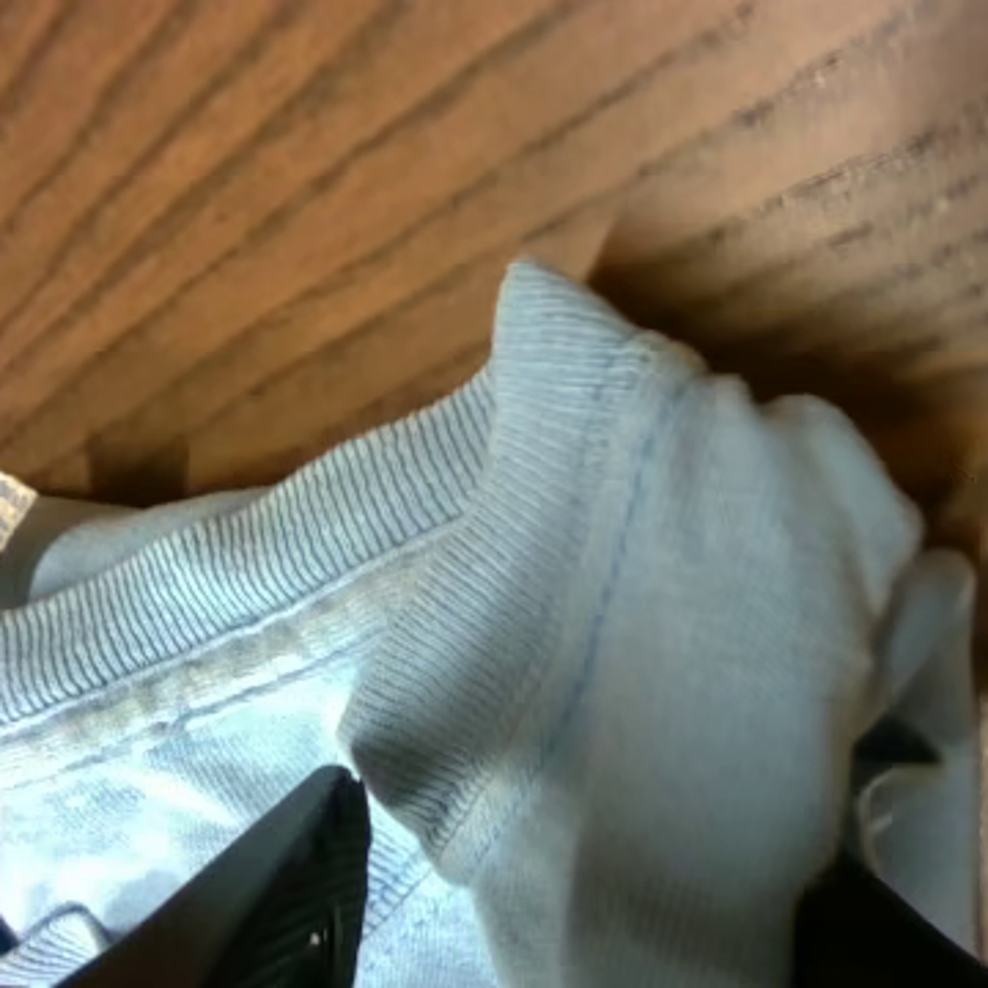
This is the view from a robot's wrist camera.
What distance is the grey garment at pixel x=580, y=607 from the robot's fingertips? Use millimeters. 24 mm
